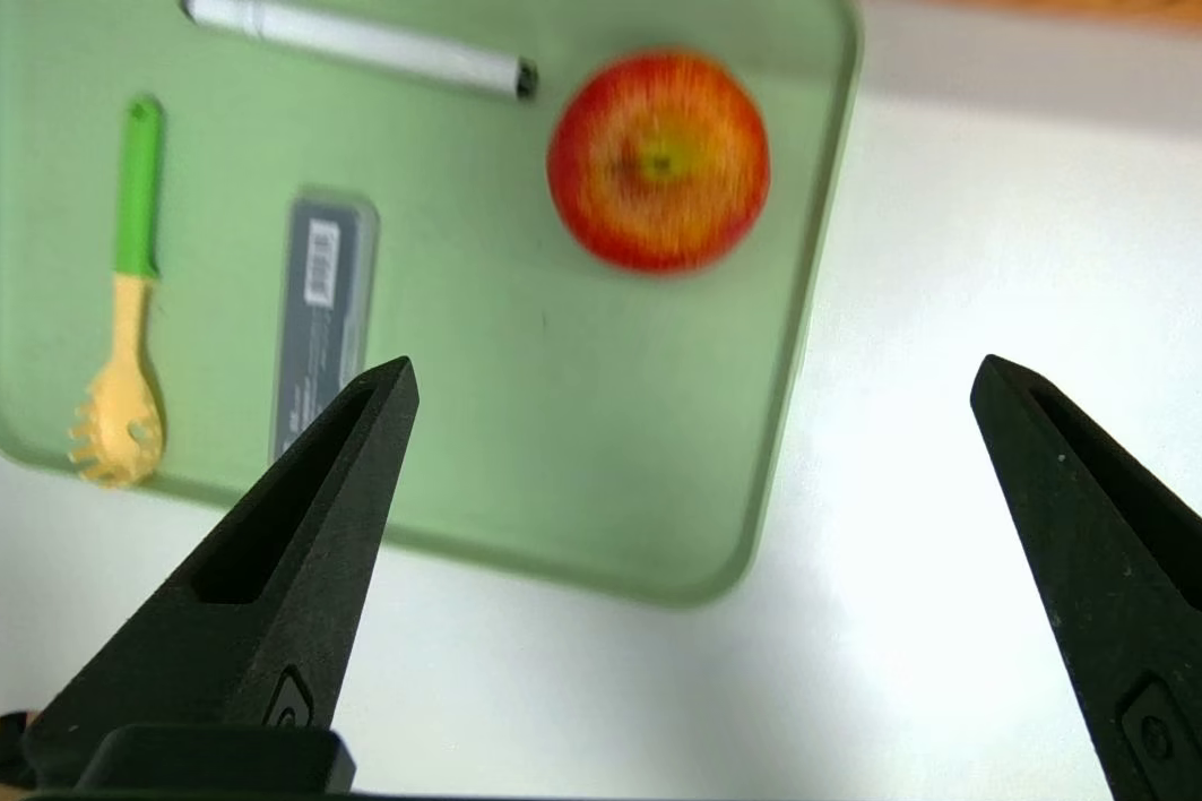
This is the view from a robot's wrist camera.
For the apple at column 660, row 143 to reach the location of the white marker at column 374, row 43, what distances along the camera's left/right, up/down and forward/back are needed? Give it in cm. No need to be exact. Count right and down and forward as positive.
[-11, -6, +6]
Is the apple thinner than 3 cm across? Return a boolean.
False
